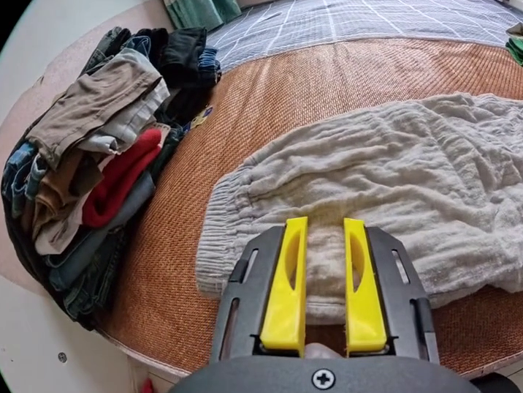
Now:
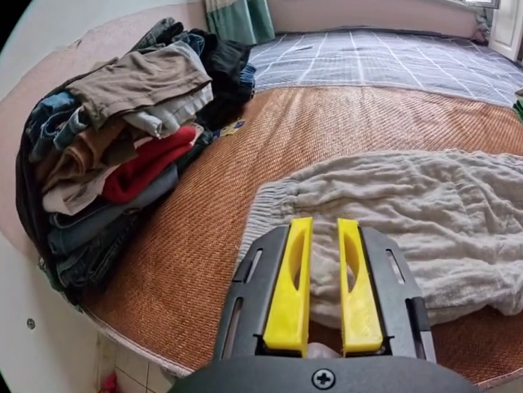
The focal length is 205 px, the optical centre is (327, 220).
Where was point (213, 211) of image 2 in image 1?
[188, 212]
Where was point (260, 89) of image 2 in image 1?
[227, 69]
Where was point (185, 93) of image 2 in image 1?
[135, 100]
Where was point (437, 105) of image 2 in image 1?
[420, 50]
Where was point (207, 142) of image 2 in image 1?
[178, 138]
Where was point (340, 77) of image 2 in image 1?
[310, 37]
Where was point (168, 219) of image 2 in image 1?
[150, 228]
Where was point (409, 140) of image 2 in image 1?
[391, 92]
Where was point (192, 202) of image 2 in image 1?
[169, 206]
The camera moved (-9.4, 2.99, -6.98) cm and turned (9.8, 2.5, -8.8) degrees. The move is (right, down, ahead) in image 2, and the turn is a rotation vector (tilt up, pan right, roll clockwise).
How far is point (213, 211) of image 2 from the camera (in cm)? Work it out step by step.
Match in image 1: (188, 212)
Lens distortion: too large to triangulate
Depth ≈ 65.3 cm
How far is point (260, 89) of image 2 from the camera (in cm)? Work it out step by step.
Match in image 1: (227, 69)
Lens distortion: too large to triangulate
Depth ≈ 132.3 cm
